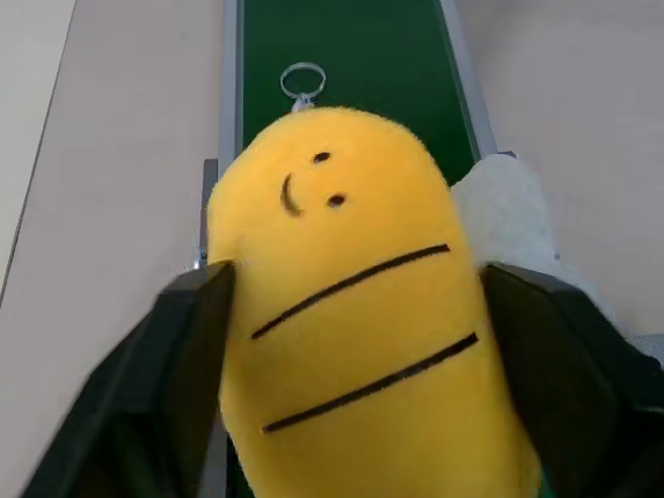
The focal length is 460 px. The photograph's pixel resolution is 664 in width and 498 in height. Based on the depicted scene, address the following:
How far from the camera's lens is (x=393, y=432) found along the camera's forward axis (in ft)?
0.272

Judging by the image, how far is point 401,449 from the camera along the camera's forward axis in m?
0.082

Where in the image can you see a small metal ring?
(301, 81)

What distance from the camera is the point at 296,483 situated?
3.44 inches

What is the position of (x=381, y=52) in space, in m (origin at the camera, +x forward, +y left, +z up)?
(0.176, -0.019, 0.076)

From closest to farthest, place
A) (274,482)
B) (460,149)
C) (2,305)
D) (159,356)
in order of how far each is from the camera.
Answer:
(159,356) < (274,482) < (460,149) < (2,305)

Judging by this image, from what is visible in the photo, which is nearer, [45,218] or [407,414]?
[407,414]

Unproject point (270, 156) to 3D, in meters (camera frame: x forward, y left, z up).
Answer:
(0.106, 0.014, 0.021)

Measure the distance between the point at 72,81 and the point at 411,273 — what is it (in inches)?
10.45

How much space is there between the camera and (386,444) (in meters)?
0.083

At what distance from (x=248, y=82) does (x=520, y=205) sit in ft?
0.369

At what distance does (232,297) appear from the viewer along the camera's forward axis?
9.9 cm

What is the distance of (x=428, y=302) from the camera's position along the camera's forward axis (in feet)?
0.291

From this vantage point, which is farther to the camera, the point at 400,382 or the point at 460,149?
the point at 460,149

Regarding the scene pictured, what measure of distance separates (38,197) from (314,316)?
0.211 meters

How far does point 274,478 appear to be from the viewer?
0.090 meters

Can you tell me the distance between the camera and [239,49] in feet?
0.593
